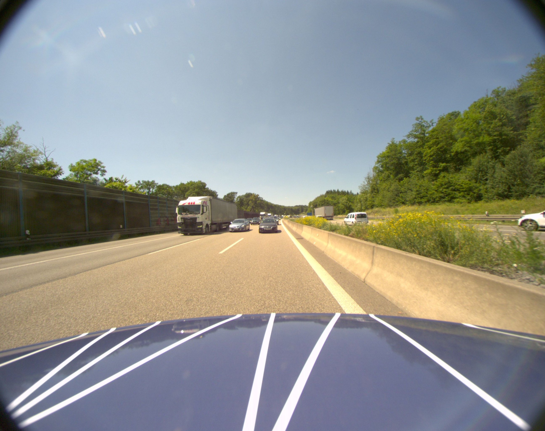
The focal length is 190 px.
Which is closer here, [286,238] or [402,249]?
[402,249]

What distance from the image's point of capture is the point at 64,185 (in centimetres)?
1440

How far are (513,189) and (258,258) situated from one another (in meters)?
33.3

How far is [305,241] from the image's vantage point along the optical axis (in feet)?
39.3

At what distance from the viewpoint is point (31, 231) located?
12.2 m

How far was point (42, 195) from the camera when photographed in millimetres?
12888

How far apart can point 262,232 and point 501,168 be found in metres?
35.7

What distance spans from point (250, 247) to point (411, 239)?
315 inches

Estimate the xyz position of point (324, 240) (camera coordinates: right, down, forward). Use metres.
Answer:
(2.17, 0.98, 8.17)

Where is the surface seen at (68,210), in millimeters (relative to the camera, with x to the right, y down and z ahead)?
(-15553, -547, 14483)

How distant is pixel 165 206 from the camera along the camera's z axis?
89.9ft

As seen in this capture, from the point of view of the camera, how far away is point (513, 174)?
2316cm

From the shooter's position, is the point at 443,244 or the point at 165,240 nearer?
the point at 443,244

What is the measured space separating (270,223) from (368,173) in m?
64.8

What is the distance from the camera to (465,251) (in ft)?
10.2

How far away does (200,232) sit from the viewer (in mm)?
18415

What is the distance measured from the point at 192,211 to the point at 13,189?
452 inches

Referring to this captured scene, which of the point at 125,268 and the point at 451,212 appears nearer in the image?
the point at 125,268

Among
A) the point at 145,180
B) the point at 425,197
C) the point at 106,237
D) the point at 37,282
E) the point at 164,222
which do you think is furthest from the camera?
the point at 145,180

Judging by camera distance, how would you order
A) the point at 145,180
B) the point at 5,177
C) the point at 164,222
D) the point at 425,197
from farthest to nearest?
the point at 145,180 → the point at 425,197 → the point at 164,222 → the point at 5,177

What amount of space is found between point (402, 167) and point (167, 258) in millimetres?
56981

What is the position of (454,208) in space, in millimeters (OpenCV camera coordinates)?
(26505, -1398, 28069)

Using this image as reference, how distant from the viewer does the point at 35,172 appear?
57.8ft
